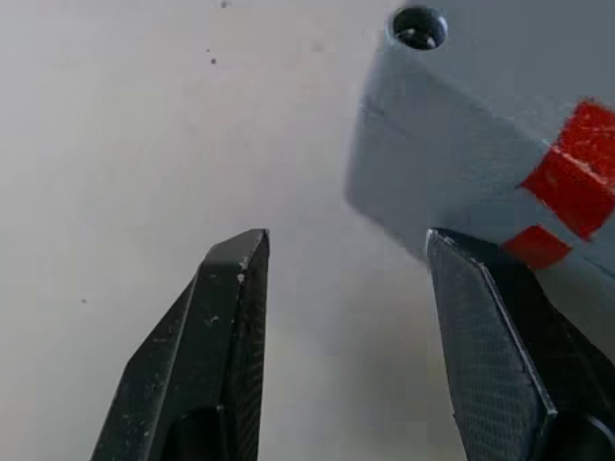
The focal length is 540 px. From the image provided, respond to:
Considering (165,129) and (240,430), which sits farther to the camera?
(165,129)

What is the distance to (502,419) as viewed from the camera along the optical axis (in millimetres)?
67

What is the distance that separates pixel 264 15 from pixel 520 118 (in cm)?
9.4

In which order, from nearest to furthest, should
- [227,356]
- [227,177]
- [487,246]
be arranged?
1. [227,356]
2. [487,246]
3. [227,177]

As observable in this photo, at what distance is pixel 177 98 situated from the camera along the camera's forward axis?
132 millimetres

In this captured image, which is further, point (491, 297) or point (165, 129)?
point (165, 129)

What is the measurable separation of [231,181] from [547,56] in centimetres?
7.3

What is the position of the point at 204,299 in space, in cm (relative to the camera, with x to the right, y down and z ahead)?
(-1.3, 0.9, 7.1)

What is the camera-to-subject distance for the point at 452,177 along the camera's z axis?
0.084m

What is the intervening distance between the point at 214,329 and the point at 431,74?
4.3 cm

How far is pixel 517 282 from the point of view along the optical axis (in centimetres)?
7.4

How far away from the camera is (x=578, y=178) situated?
0.069 meters

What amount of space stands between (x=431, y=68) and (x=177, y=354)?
1.91 inches

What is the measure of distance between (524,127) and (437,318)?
0.133ft

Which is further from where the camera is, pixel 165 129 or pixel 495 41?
pixel 165 129

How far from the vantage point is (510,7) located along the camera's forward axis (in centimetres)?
7.6

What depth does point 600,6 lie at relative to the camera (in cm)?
7.7

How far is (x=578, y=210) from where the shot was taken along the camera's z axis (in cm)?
7.3

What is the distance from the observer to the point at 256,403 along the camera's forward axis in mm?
77

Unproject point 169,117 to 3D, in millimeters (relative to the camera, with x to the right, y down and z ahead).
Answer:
(-34, -28, 130)

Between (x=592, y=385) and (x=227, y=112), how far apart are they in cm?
9.9

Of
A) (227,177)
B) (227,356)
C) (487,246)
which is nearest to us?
(227,356)

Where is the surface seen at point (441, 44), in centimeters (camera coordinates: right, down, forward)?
(1.8, -2.5, 7.2)
